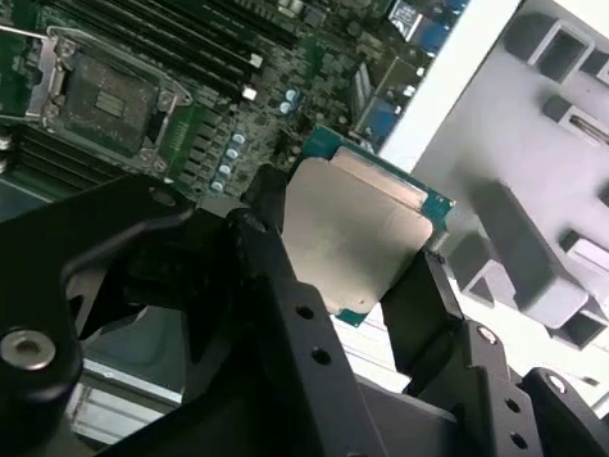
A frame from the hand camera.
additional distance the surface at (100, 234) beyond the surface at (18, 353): 2.6cm
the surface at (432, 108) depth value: 20.7cm
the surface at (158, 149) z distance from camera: 38.0cm
